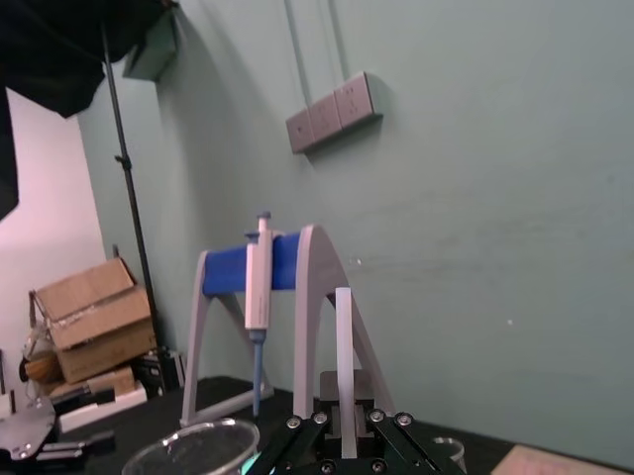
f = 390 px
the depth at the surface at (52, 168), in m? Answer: 2.349 m from the camera.
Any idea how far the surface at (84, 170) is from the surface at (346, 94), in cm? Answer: Close to 228.3 cm.
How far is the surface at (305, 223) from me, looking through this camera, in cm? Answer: 101.7 cm.
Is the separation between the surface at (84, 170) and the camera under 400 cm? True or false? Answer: True
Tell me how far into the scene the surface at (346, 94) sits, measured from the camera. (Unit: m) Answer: Looks like 0.811 m.
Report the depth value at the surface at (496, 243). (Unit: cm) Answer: Roughly 66.6 cm from the viewpoint.
